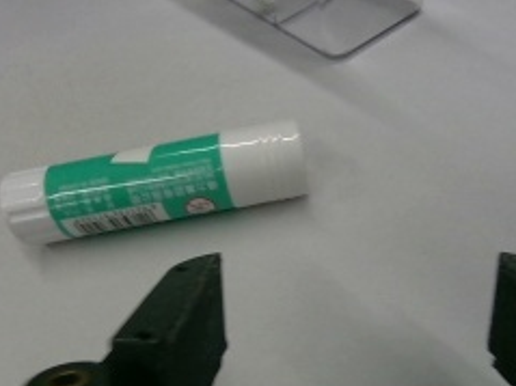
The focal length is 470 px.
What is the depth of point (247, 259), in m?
0.153
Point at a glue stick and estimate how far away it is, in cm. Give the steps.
Position in the image: (154, 184)
Endpoints: (3, 212), (302, 156)
Size in the image = √((302 - 3)² + (212 - 156)²) = 304 px
Real size ≈ 9.8 cm
Depth = focal length · real size / size in the image = 470 · 9.8 / 304 = 15.2 cm
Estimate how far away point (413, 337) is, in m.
0.133
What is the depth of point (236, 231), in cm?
15.9
